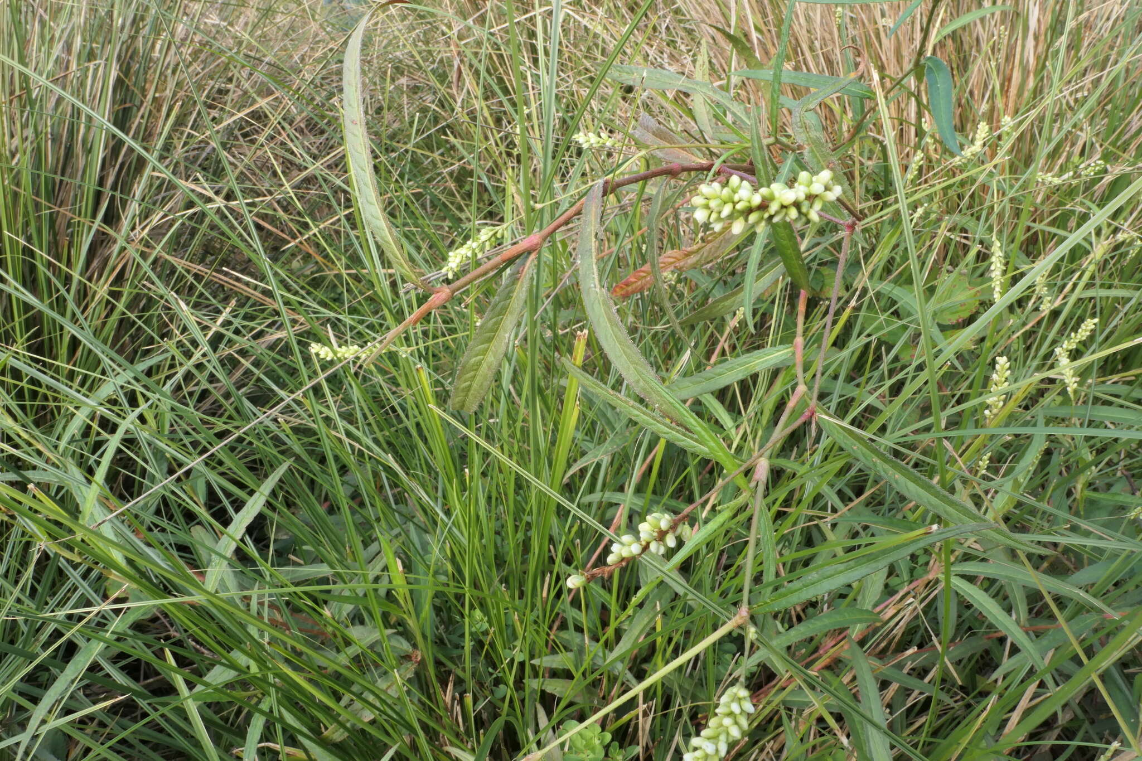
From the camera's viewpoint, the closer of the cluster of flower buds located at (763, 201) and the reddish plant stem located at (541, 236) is the cluster of flower buds.
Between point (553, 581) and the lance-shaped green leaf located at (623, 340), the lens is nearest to the lance-shaped green leaf located at (623, 340).
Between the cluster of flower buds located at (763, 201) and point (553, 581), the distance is 226 mm.
